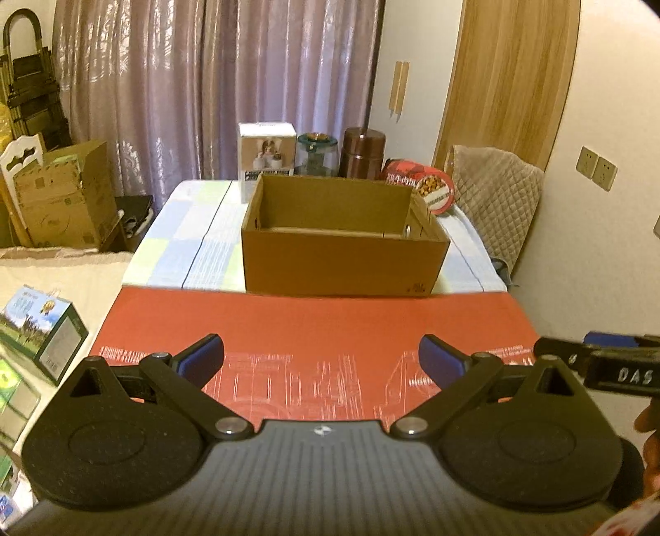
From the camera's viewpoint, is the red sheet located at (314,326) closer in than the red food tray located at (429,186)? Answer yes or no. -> yes
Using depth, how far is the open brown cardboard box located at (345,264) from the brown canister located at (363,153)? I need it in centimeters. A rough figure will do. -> Just about 37 centimeters.
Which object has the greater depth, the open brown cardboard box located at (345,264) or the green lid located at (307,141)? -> The green lid is further away.
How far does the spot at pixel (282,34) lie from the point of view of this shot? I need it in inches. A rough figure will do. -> The depth is 47 inches.
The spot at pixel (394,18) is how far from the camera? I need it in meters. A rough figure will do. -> 1.01 meters from the camera.
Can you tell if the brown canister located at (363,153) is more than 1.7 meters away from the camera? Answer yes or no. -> no
